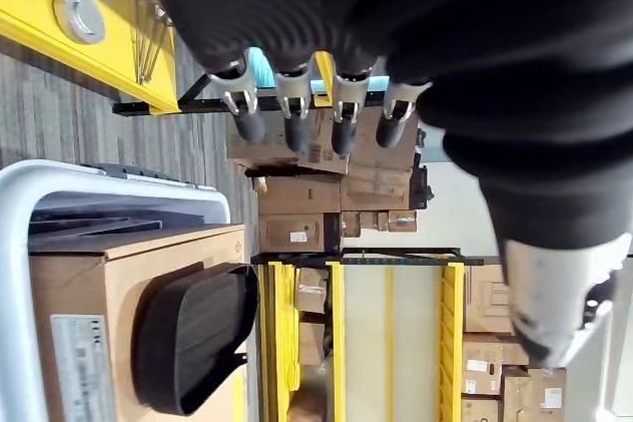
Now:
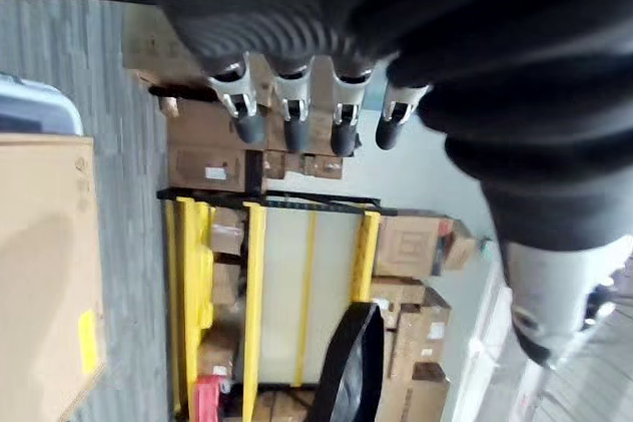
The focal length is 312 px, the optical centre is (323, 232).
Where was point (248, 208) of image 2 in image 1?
[330, 267]
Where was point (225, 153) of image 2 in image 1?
[306, 218]
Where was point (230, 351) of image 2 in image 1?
[319, 416]
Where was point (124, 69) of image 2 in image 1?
[228, 160]
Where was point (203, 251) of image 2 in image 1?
[290, 310]
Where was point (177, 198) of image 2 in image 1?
[268, 263]
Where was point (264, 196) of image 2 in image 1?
[342, 254]
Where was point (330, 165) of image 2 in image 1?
[403, 219]
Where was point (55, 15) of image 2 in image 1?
[183, 127]
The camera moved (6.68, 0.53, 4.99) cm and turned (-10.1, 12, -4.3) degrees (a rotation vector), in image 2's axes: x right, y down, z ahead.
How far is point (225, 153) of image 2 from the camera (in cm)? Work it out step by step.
In image 1: (306, 218)
Lens distortion: small
Corrected for the turn = (306, 218) rotated by (10.1, -12, 4.3) degrees = (241, 156)
Shift in x = 241 − 225 = 16 px
Pixels from centre = 241 − 323 = -82 px
Depth = (focal length × move right − pixels from centre × move ahead) ÷ shift = (312 × 6.68 − (-82) × 4.99) ÷ 16 = (2084.16 − (-409.18)) ÷ 16 = 2493.34 ÷ 16 = 155.8 cm
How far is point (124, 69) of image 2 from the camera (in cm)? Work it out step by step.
In image 1: (228, 160)
Lens distortion: small
Corrected for the turn = (228, 160) rotated by (10.1, -12, 4.3) degrees = (150, 78)
Shift in x = 150 − 124 = 26 px
Pixels from centre = 150 − 323 = -173 px
Depth = (focal length × move right − pixels from centre × move ahead) ÷ shift = (312 × 6.68 − (-173) × 4.99) ÷ 26 = (2084.16 − (-863.27)) ÷ 26 = 2947.43 ÷ 26 = 113.4 cm
